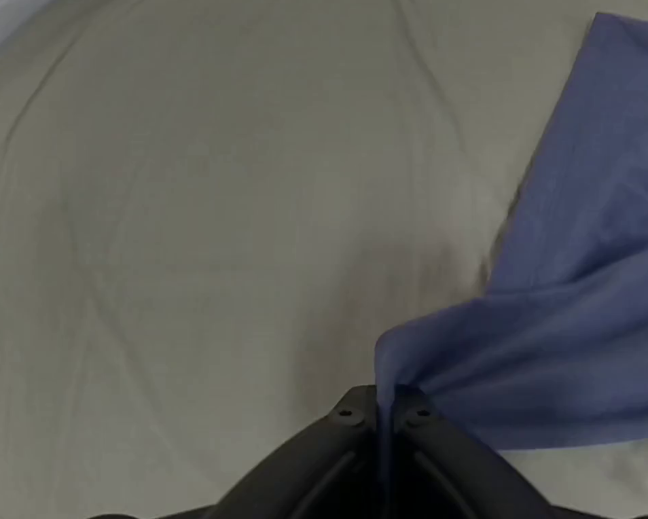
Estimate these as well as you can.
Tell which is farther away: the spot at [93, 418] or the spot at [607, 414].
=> the spot at [93, 418]
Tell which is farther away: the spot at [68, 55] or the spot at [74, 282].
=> the spot at [68, 55]
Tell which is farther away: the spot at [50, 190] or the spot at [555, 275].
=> the spot at [50, 190]
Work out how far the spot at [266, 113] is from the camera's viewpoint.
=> 25.5 centimeters
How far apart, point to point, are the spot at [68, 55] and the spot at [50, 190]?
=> 28.9 centimeters
